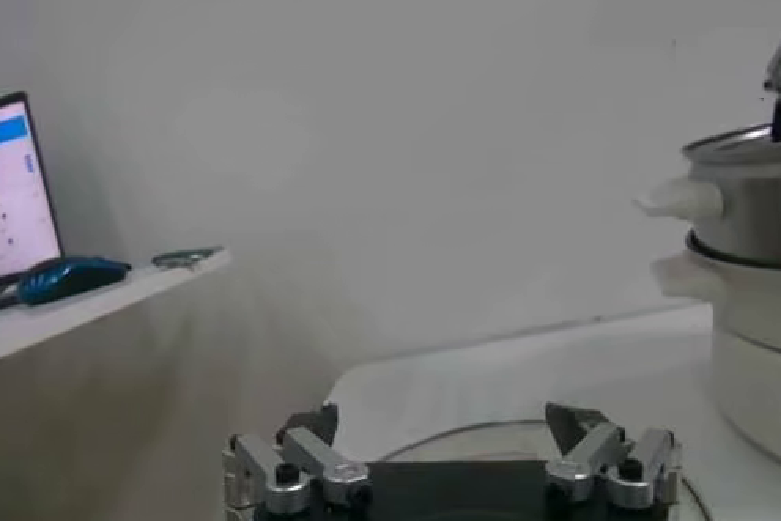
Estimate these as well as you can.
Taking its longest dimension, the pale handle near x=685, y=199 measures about 61 mm.
